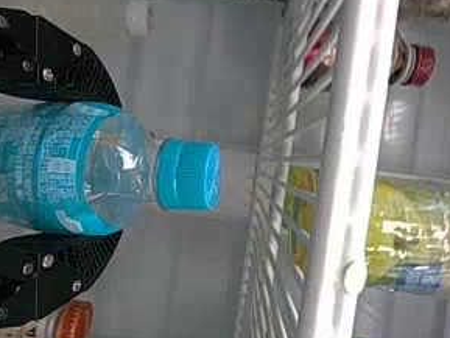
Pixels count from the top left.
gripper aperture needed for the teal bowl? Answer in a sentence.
This image doesn't seem to have a teal bowl in it.
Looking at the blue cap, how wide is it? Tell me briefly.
Around 0.030 m, I'd say.
